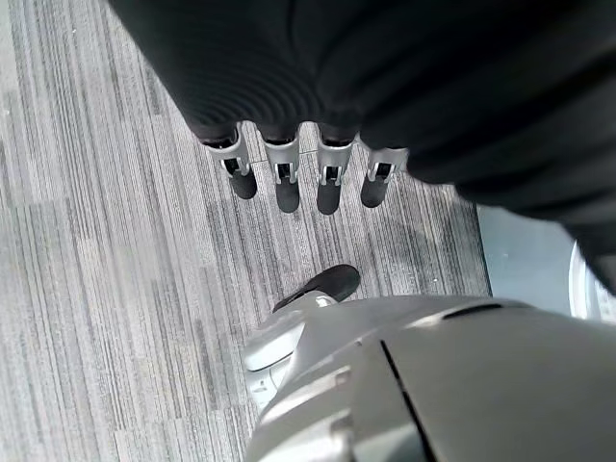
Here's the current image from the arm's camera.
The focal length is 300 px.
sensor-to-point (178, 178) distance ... 0.581 m
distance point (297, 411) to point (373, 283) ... 0.503 m
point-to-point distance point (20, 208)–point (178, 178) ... 0.305 m
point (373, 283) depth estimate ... 0.585 m
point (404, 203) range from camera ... 0.590 m
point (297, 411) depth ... 0.096 m
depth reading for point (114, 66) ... 0.582 m
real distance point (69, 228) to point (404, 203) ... 0.645 m
